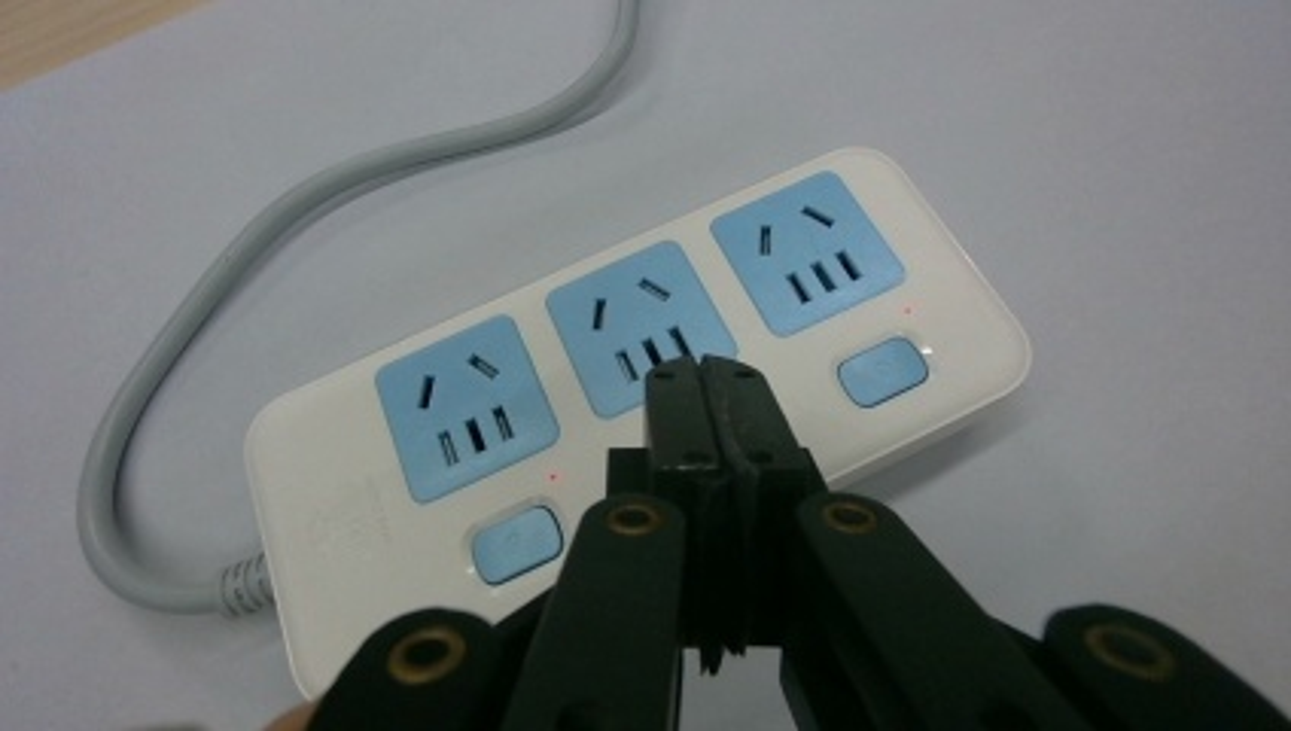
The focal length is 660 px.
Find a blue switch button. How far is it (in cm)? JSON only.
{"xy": [884, 370], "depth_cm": 14.1}
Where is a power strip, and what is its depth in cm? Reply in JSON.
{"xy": [427, 458], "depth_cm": 14.2}
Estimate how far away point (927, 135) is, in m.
0.20
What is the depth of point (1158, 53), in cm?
20.3
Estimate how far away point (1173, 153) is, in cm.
18.9
